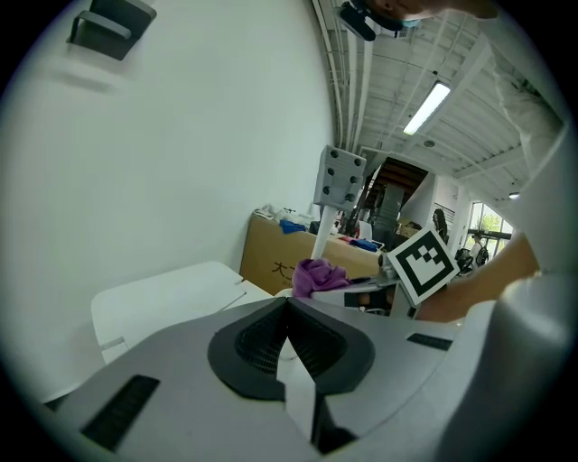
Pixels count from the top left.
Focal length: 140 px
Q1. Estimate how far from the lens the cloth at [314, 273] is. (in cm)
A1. Approximately 19.7 cm.

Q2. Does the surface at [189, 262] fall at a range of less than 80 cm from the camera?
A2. Yep.

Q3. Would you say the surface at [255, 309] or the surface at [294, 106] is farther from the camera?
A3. The surface at [294, 106].

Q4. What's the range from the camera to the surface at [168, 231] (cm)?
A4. Approximately 35.1 cm.

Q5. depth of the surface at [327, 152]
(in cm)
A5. Approximately 17.7 cm.

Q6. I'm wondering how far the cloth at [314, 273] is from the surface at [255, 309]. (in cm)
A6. Approximately 12.9 cm.

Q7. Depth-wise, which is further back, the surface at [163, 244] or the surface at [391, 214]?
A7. The surface at [391, 214].

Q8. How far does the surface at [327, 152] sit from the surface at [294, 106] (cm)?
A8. Approximately 96.8 cm.

